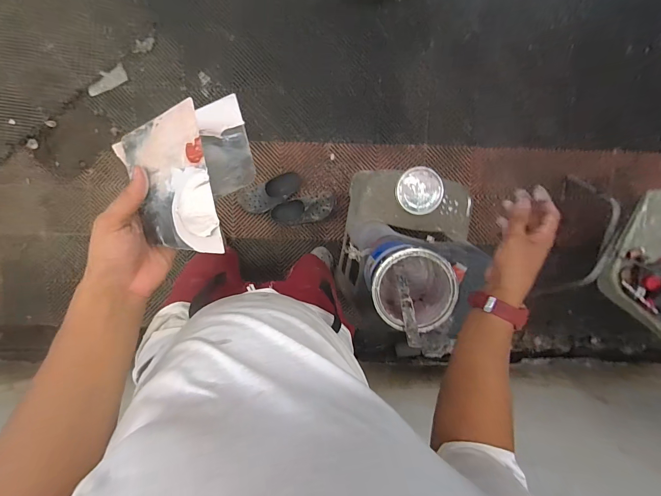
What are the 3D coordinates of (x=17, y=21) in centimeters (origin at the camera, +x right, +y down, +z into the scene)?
(-125.5, -90.7, 134.2)

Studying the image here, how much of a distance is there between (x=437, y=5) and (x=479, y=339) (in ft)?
4.329

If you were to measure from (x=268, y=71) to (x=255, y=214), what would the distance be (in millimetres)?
596

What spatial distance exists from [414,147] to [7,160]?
1.712 metres

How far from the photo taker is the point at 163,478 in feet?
0.670

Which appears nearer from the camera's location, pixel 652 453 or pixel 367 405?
pixel 367 405

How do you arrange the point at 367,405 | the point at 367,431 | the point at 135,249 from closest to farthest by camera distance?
1. the point at 367,431
2. the point at 367,405
3. the point at 135,249

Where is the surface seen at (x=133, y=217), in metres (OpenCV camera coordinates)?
(-0.208, -0.033, 0.354)

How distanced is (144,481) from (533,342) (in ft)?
6.365

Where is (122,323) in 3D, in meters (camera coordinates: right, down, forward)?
(-0.215, 0.078, 0.345)

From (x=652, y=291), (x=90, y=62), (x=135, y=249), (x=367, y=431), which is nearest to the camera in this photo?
(x=367, y=431)

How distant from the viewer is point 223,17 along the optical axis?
1.346 meters

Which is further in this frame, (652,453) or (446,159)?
(446,159)

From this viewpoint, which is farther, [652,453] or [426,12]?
[426,12]

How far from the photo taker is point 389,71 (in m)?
1.373

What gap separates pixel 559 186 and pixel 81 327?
166.1 centimetres

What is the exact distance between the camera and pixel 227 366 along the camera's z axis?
33.1 cm

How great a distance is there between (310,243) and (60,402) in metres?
1.154

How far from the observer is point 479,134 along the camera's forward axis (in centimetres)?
137.6

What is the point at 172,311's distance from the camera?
1.833 feet

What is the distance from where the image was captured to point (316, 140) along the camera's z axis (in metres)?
1.414

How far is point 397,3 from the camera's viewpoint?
1294 millimetres

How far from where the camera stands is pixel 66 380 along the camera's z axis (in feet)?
1.045
